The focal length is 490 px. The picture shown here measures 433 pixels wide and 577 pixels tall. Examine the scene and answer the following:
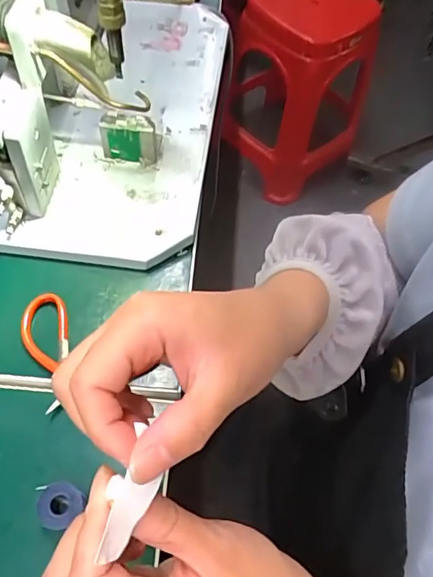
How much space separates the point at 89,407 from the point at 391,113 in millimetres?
1524

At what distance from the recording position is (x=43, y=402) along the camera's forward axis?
36.2 cm

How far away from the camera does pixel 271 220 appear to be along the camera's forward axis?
1495 millimetres

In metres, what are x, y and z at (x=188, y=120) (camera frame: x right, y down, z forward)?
(-0.029, -0.170, 0.523)

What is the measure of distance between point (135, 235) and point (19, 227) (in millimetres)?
101

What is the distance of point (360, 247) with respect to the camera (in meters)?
0.294

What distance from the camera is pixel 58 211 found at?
44.9cm

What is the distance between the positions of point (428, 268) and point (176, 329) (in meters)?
0.167

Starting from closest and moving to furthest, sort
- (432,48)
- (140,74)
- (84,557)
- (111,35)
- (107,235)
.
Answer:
(84,557), (111,35), (107,235), (140,74), (432,48)

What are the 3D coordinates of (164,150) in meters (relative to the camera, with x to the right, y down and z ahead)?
(-0.052, -0.134, 0.499)

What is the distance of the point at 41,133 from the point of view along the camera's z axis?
1.382 ft

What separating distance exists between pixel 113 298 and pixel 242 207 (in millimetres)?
1057

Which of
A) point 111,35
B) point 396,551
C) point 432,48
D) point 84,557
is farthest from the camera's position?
point 432,48

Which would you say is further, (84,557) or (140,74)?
(140,74)

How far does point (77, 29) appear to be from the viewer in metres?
0.394

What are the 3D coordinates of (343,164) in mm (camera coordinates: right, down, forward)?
(382, -371, 1551)

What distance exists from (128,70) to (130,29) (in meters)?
0.062

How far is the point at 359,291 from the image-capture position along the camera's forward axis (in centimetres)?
28.9

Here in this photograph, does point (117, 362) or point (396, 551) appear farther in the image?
point (396, 551)

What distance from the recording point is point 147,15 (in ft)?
1.999

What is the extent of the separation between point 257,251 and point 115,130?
1056mm

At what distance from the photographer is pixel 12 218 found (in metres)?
0.428

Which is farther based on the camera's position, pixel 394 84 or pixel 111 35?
pixel 394 84
